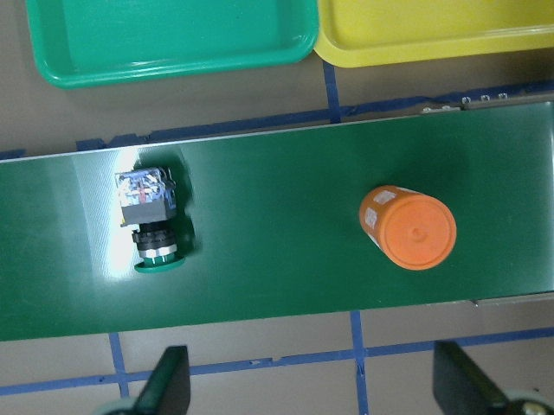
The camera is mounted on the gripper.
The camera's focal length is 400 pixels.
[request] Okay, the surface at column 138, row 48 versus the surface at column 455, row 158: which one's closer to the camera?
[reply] the surface at column 455, row 158
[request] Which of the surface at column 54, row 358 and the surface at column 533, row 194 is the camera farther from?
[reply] the surface at column 54, row 358
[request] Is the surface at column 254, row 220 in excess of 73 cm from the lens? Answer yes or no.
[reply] no
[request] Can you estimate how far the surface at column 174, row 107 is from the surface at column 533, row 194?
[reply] roughly 31.7 cm
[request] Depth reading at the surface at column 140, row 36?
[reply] roughly 37.0 cm
